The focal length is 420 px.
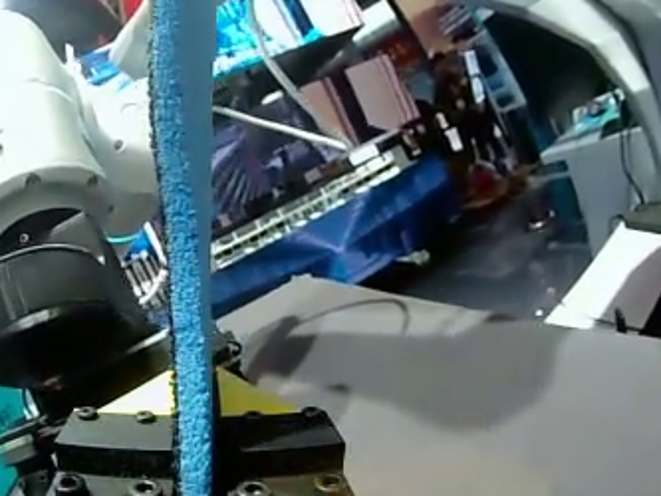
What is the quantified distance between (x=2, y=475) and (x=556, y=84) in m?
1.431

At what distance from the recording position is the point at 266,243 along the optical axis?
2457 mm

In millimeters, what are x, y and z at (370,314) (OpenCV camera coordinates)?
(59, 94, 597)

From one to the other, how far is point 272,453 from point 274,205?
248.2 cm

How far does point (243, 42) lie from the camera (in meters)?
2.334

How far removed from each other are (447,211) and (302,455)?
9.752 feet

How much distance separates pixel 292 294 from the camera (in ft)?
2.882

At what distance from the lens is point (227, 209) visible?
2.411m

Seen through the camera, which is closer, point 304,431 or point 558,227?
point 304,431

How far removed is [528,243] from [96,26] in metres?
5.424

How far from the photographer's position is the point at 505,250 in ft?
8.277

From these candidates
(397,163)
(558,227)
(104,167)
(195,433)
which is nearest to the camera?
(195,433)

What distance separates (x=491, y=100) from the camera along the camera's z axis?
7.396 feet

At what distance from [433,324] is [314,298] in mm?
349

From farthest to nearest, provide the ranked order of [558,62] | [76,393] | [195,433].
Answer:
[558,62] > [76,393] > [195,433]

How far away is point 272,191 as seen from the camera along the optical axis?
2.519 meters

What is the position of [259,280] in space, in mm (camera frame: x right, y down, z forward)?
(-412, 191, 2422)

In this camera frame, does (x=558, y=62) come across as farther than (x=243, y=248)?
No

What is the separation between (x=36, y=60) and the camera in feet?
0.647

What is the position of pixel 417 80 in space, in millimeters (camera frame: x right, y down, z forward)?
(943, -1622, 3923)

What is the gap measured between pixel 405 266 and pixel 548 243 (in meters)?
1.028

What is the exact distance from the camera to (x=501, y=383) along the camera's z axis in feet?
1.039

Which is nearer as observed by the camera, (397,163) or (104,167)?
(104,167)
